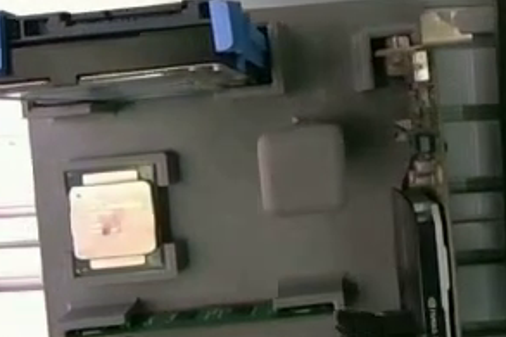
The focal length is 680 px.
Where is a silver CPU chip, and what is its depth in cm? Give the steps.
Location: (114, 227)
Edges: (109, 171), (118, 266)
Apparent size = √((118 - 109)² + (266 - 171)²) = 95 px
Physical size ≈ 4.9 cm
Depth = focal length × physical size / apparent size = 680 × 4.9 / 95 = 35.1 cm
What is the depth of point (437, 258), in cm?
29.1
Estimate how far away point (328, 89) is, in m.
0.366
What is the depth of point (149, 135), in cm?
36.1
